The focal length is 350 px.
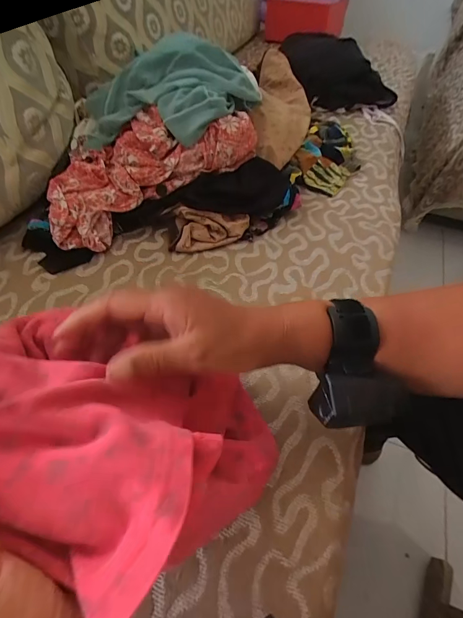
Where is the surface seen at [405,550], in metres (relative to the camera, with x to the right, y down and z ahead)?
(0.319, 0.444, 0.639)

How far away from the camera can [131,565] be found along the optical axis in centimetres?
16.0

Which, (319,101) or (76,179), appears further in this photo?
(319,101)

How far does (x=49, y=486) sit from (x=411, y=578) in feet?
2.311

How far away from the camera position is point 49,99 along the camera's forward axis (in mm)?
528

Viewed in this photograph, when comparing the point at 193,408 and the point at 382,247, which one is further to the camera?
the point at 382,247

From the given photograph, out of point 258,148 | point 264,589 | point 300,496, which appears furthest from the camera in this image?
point 258,148

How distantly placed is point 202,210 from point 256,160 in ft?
0.433

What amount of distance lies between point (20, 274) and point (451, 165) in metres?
1.083

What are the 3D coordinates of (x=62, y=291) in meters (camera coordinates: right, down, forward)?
(-0.208, -0.021, 0.429)

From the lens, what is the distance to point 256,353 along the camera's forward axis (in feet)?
0.820

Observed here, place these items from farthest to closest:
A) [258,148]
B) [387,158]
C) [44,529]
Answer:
[387,158] → [258,148] → [44,529]

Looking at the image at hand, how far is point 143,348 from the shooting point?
0.773 ft

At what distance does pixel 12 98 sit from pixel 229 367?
0.499 metres

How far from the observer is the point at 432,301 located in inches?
11.65

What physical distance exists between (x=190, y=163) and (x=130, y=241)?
0.458 feet

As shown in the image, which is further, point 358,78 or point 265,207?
point 358,78

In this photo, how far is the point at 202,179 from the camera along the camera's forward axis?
0.485 meters

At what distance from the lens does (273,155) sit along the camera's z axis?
0.571 m

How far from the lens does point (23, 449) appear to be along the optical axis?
0.174 metres

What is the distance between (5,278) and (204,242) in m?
0.259

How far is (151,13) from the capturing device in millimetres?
741

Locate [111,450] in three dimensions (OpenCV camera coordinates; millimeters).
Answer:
(-61, 72, 177)
